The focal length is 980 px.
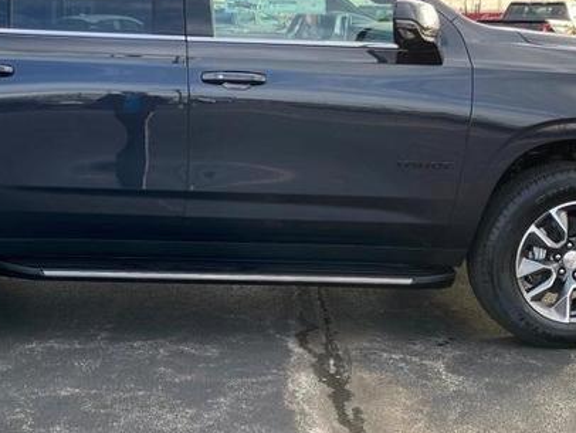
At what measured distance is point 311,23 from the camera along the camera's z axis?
4398 millimetres

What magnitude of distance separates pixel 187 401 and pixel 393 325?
1.47 m

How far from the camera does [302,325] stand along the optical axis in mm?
4990

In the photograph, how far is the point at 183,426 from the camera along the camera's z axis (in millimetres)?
3663

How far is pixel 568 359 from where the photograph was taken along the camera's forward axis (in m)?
4.65

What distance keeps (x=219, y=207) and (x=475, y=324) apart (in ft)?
5.13

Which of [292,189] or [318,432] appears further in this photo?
[292,189]

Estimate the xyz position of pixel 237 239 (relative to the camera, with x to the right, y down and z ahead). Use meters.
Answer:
(-0.23, 0.10, 4.45)

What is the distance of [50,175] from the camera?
4.28m

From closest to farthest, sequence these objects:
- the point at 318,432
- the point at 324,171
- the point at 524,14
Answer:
the point at 318,432
the point at 324,171
the point at 524,14

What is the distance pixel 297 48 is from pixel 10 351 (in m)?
1.88

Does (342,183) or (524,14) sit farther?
(524,14)

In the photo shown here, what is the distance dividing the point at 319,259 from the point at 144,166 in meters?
0.91

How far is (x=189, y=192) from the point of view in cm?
435

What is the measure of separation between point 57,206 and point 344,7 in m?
1.54

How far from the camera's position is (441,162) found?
4.45m

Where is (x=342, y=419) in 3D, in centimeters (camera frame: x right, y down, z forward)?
(21, 78, 382)

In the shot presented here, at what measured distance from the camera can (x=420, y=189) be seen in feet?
14.7

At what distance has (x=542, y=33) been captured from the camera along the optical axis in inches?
186

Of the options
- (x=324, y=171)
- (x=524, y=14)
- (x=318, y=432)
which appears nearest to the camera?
(x=318, y=432)

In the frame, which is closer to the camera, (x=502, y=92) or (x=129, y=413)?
(x=129, y=413)

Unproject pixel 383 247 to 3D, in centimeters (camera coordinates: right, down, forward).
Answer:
(43, 14, 455)

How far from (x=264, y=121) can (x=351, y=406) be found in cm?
127
